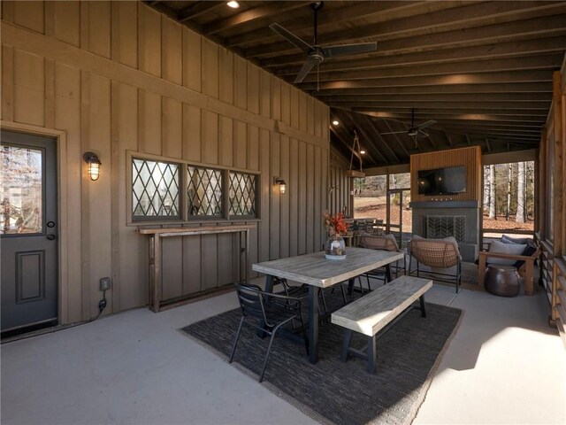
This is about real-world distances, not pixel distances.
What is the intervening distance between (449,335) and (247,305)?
227 centimetres

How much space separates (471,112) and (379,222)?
506cm

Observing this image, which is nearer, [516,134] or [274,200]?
[274,200]

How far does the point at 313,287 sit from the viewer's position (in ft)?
8.20

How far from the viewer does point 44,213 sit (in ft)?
10.4

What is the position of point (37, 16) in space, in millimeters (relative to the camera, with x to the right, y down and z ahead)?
(-2709, -2162, 3027)

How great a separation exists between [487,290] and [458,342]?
89.9 inches

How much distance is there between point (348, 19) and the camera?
12.3ft

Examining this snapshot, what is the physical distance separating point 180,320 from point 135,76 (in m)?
3.34

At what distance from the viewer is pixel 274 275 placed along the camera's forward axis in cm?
284

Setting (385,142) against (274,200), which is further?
(385,142)

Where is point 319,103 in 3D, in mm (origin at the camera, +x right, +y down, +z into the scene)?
(972, -2892, 7262)

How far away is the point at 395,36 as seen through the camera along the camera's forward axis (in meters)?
4.07

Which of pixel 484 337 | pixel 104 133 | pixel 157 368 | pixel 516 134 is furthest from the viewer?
pixel 516 134

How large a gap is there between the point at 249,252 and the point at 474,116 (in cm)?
591

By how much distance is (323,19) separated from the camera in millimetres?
3908

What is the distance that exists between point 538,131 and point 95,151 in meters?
9.13

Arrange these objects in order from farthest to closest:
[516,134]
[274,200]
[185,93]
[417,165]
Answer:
[417,165] → [516,134] → [274,200] → [185,93]

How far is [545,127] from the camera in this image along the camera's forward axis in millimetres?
5871

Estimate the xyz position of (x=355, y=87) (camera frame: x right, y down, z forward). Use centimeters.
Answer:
(148, -254, 556)

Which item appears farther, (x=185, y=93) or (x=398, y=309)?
(x=185, y=93)

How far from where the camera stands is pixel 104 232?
3541 millimetres

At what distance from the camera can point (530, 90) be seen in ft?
14.2
